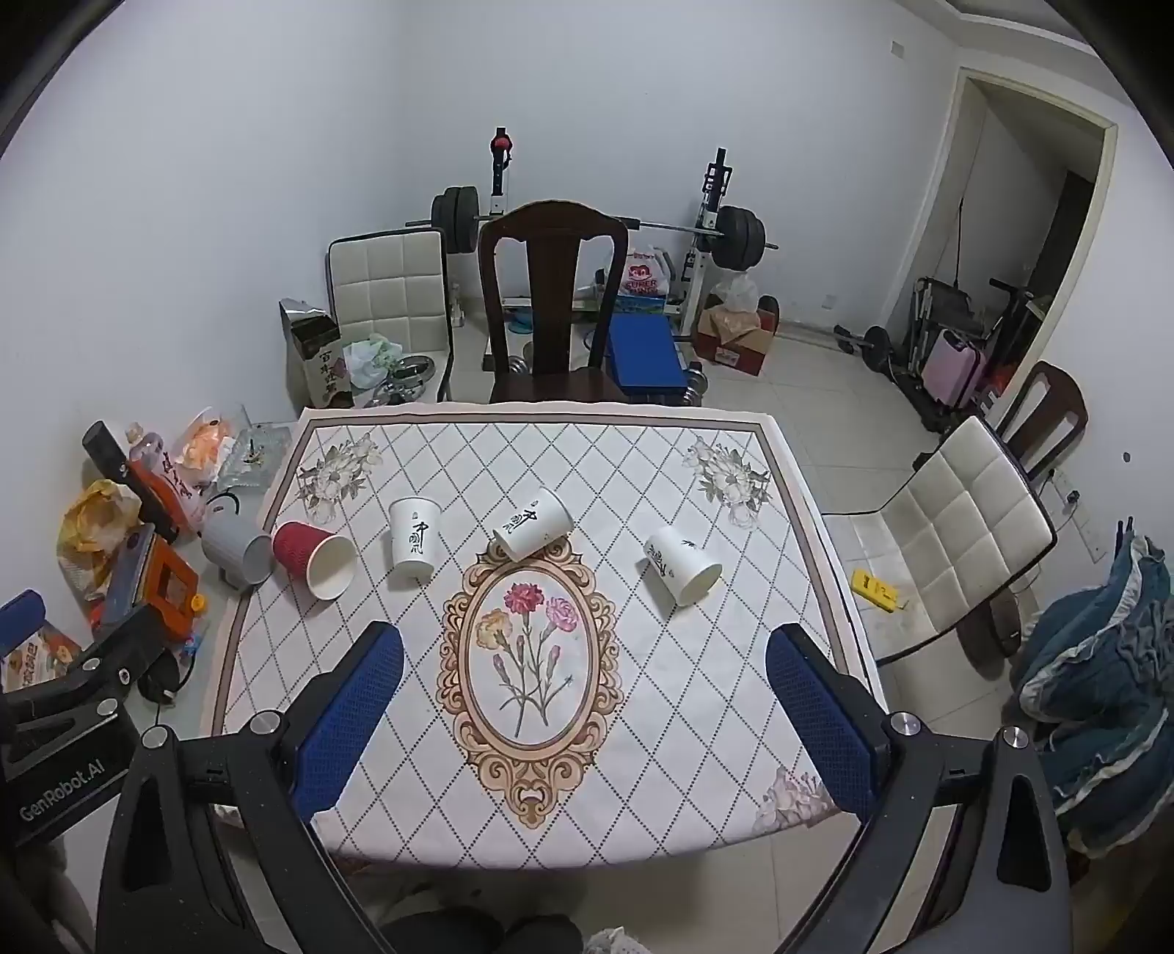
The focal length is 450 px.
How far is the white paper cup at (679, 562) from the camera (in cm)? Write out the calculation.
Physical span: about 6.2 cm
Opposite edges: (664, 582), (695, 543)
Span in the image = sqrt((695 - 664)^2 + (582 - 543)^2) = 50 px
Depth = focal length * physical span / span in the image = 450 * 6.2 / 50 = 55.8 cm
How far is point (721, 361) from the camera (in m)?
2.23
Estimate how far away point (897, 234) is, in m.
2.00
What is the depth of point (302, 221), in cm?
95.7
